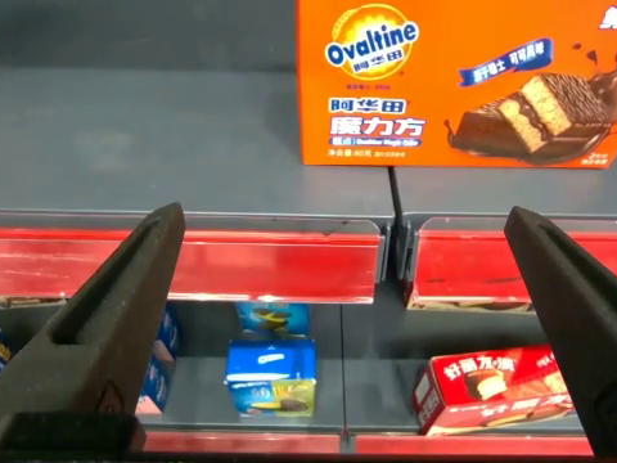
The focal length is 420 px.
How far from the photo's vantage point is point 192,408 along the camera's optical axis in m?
0.551

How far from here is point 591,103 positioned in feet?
0.665

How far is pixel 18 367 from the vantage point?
0.072 meters

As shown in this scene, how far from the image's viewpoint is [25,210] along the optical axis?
222 mm

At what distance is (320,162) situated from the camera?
0.239 metres

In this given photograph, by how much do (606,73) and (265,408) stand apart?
48.2cm

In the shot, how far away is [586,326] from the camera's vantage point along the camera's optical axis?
0.285 feet

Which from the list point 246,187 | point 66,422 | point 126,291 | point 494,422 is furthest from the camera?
point 494,422

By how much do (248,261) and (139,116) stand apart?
13.0cm

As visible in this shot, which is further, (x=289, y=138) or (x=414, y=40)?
(x=289, y=138)

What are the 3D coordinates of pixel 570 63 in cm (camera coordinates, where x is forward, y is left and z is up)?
(18.8, -11.9, 7.6)

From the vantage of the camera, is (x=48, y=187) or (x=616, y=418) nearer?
(x=616, y=418)

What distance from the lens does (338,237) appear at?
0.702 ft

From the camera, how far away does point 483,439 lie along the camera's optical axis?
528mm

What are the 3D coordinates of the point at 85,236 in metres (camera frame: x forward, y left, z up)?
(0.215, 0.113, -0.002)

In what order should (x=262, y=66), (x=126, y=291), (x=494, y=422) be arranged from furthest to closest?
1. (x=494, y=422)
2. (x=262, y=66)
3. (x=126, y=291)

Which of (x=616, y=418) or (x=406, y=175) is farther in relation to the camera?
(x=406, y=175)

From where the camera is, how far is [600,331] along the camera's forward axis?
0.082m

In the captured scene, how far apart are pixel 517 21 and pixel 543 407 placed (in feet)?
1.556

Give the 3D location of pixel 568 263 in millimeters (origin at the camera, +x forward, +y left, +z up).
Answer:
(98, -62, -7)

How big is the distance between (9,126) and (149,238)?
0.231 metres

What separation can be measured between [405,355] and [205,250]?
1.501ft
